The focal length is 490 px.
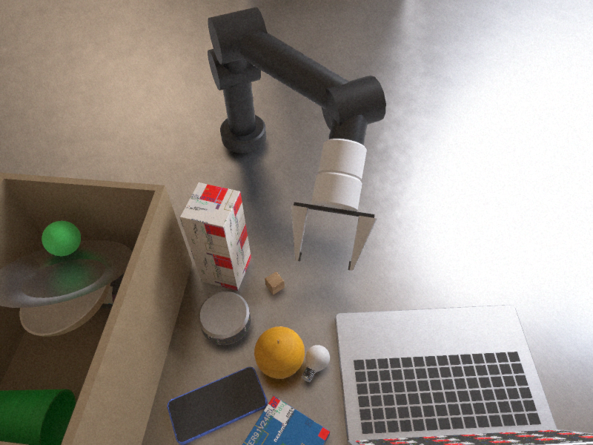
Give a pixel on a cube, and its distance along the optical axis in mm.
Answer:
[274, 282], 856 mm

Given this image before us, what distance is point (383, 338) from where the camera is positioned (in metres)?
0.806

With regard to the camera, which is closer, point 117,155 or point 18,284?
point 18,284

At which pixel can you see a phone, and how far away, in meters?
(216, 405), 0.749 meters

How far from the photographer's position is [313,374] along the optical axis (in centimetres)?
76.4

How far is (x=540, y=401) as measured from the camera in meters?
0.742

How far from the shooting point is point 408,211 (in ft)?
3.202

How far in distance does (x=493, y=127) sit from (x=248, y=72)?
1.873 ft

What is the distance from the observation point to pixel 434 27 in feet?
4.446

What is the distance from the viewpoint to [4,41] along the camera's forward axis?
134.6 cm

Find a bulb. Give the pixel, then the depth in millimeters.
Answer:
(315,361), 761 millimeters

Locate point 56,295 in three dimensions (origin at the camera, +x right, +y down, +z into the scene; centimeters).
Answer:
(-32.7, 9.9, 67.1)

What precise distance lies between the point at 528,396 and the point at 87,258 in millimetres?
710

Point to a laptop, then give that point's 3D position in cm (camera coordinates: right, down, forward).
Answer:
(443, 380), at (22.8, 24.4, 76.2)

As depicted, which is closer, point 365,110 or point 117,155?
point 365,110

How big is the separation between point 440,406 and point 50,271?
620 mm

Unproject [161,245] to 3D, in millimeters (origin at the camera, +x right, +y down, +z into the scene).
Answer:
(-203, 34, 740)

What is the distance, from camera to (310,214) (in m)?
0.975

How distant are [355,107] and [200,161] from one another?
0.421 meters

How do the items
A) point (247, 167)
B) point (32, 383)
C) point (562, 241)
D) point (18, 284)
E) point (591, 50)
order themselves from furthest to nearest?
point (591, 50), point (247, 167), point (562, 241), point (32, 383), point (18, 284)

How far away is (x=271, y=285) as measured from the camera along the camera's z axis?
2.797 feet
